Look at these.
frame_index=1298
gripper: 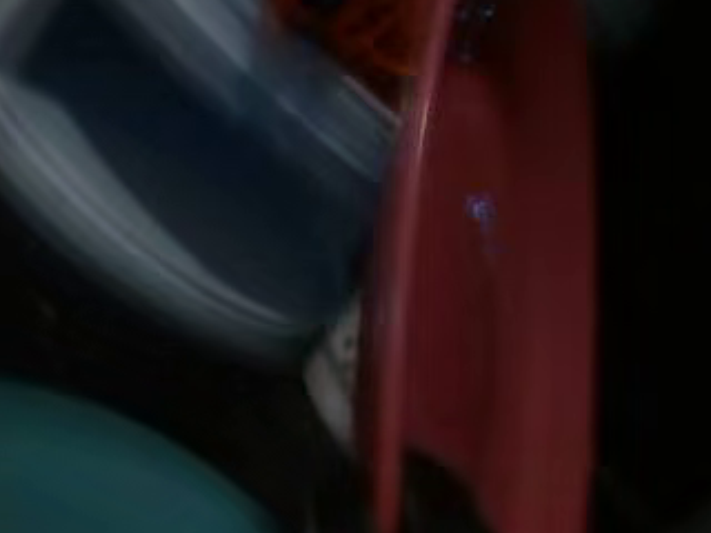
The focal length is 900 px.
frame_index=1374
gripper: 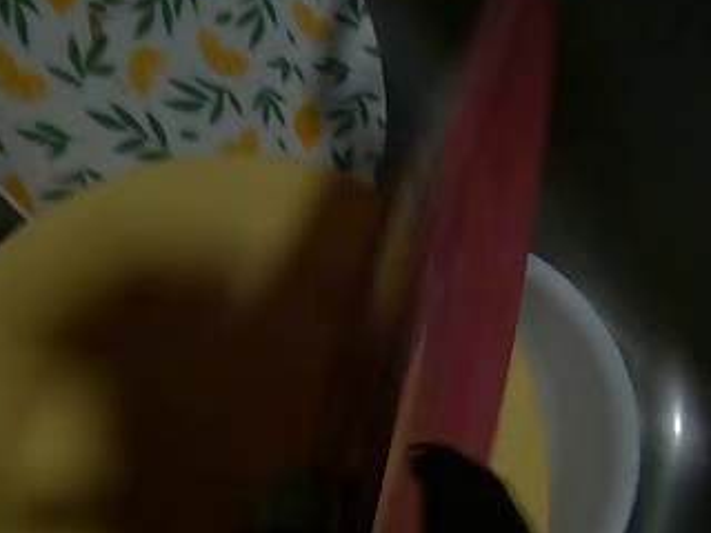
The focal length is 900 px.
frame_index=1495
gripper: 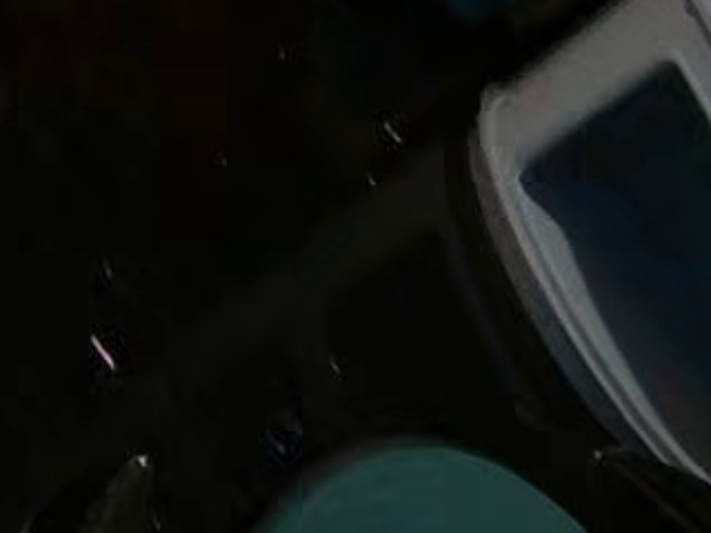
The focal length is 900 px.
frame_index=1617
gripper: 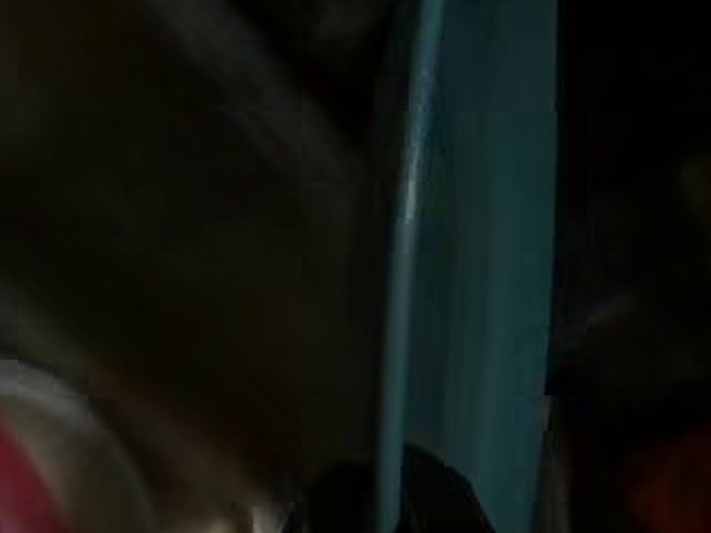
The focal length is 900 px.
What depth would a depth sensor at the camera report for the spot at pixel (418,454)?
9.5 cm
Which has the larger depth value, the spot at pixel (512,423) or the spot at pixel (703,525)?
the spot at pixel (703,525)
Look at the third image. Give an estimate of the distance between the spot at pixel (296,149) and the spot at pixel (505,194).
12.6 cm
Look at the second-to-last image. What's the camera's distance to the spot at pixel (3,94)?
19.7 cm
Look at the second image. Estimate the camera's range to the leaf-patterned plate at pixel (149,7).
30.8 cm
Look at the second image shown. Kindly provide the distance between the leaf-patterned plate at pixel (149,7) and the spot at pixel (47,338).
13.6 cm
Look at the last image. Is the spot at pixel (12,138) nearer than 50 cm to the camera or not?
yep
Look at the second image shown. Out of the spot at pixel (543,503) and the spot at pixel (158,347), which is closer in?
the spot at pixel (158,347)
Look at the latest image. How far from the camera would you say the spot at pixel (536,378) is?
23.4 cm
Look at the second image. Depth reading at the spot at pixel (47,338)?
22.2 cm
